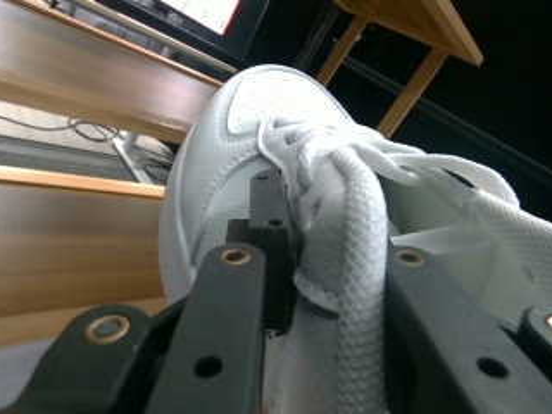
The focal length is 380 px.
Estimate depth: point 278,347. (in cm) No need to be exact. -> roughly 9 centimeters
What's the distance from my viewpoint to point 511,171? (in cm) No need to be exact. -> roughly 113 centimeters
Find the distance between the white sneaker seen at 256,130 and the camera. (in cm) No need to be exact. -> roughly 16 centimeters
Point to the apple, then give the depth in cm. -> not visible
